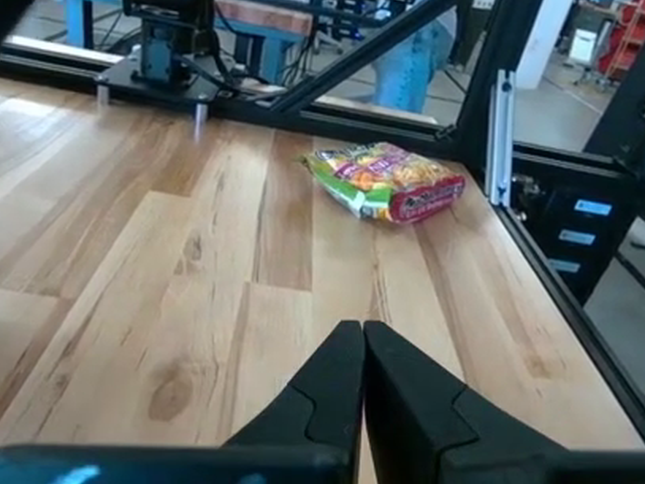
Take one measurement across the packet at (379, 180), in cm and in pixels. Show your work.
Physical size ~ 14.4 cm
Edge pixels: (309, 169), (460, 194)
Apparent size = sqrt((460 - 309)**2 + (194 - 169)**2) = 153 px
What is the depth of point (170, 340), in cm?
27.1
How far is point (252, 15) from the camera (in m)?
1.511
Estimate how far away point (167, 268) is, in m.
0.324
